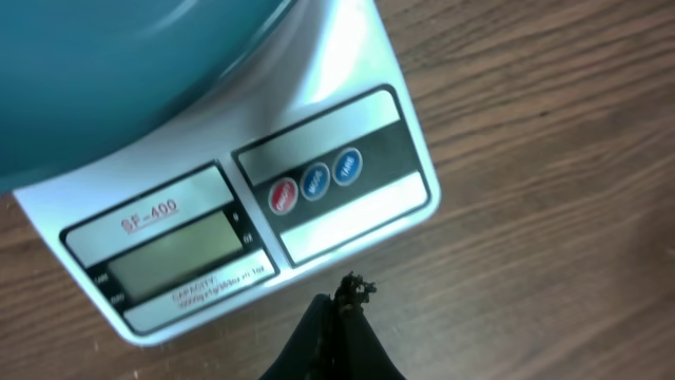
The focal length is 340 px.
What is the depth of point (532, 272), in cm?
17.8
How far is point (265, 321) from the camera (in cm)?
16.8
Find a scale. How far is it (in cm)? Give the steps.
Position in the image: (282, 177)
Endpoints: (87, 293), (403, 82)
Size in pixels = √((403 - 87)² + (293 - 82)²) = 380 px
Actual size ≈ 15.3 cm
Distance from the camera = focal length × actual size / size in pixels = 340 × 15.3 / 380 = 13.7 cm
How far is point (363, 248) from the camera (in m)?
0.152
